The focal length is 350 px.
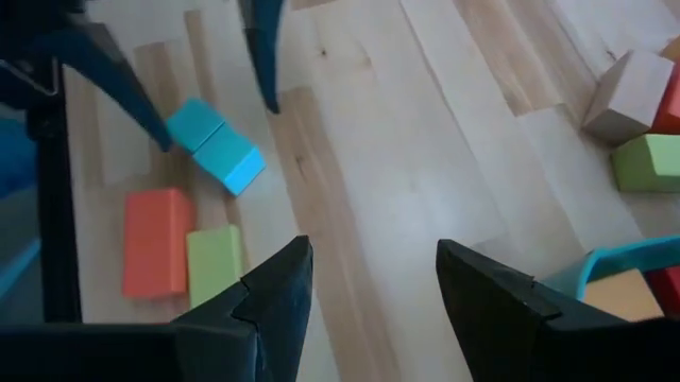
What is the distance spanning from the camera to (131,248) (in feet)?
0.626

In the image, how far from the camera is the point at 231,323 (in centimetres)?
5.8

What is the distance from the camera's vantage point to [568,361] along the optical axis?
0.051m

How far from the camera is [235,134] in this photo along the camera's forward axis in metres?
0.216

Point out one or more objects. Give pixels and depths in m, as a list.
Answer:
- blue cubes (218,149): 0.213 m

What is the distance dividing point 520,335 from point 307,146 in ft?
0.668

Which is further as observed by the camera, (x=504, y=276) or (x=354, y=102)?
(x=354, y=102)

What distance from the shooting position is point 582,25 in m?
0.289

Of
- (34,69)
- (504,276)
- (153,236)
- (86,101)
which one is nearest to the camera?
(504,276)

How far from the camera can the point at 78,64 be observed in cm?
15.9

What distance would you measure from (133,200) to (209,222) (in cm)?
4.7

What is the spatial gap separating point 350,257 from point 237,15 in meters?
0.222

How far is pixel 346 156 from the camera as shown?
0.807 feet

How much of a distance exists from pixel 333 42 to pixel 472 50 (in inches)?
4.47

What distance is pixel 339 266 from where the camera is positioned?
22.1 cm

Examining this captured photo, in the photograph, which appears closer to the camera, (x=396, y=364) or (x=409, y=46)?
(x=396, y=364)

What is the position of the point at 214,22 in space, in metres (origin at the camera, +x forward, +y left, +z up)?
(0.284, 0.109, 0.142)

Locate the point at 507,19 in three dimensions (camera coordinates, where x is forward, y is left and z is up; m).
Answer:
(0.290, -0.138, 0.148)
